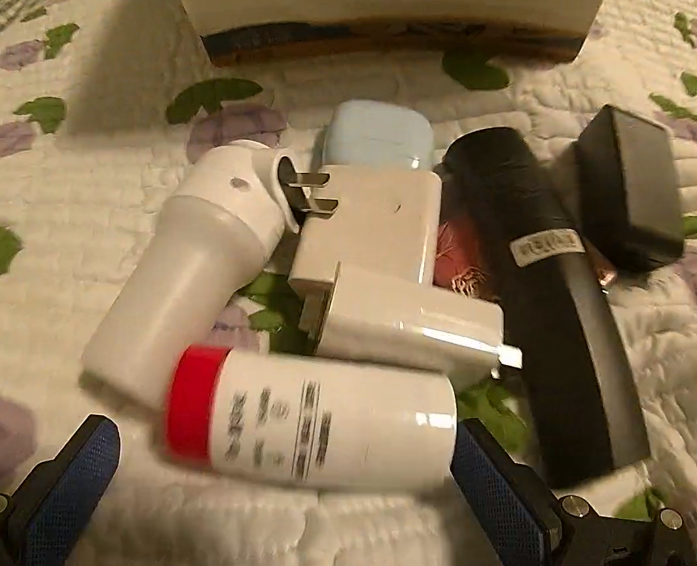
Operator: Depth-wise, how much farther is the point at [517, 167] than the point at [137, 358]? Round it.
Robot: 5 centimetres
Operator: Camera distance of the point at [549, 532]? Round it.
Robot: 6 centimetres
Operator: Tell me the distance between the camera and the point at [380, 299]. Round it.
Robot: 11 centimetres
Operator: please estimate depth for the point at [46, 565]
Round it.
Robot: 5 centimetres
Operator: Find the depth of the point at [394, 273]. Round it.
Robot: 13 centimetres
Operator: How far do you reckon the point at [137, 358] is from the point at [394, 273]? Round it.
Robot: 8 centimetres
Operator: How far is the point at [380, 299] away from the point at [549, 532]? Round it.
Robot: 7 centimetres
